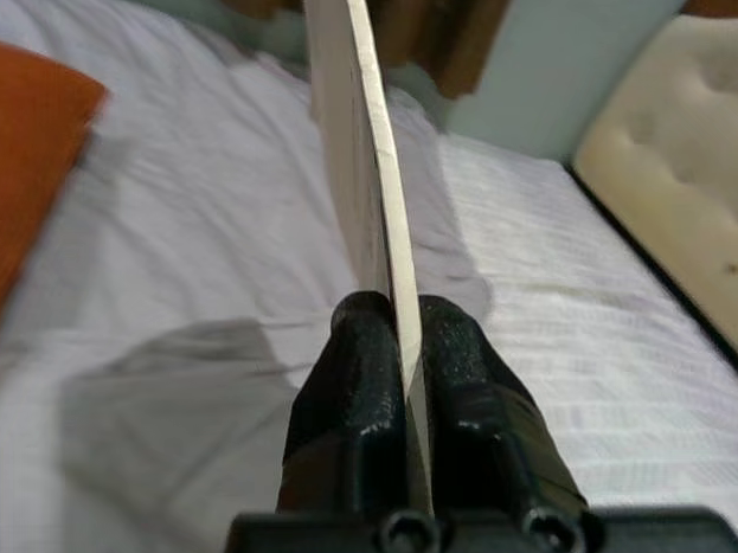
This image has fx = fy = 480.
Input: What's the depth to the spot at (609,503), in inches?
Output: 17.8
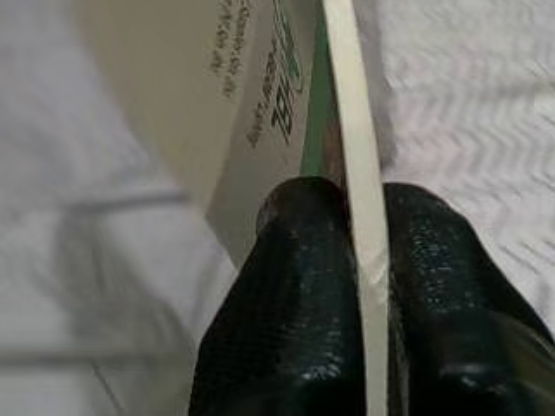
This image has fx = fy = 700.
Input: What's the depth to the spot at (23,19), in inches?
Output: 24.1
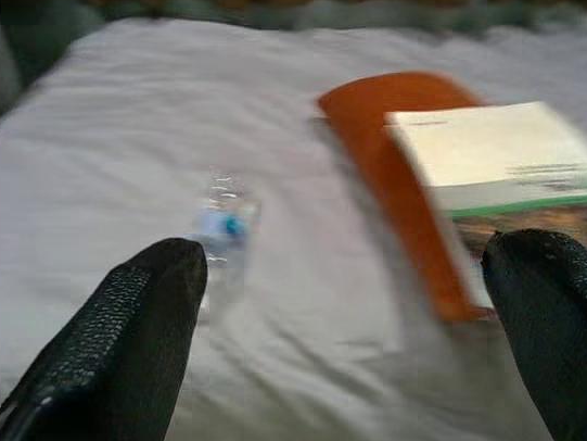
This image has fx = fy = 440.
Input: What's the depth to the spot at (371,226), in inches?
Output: 21.0
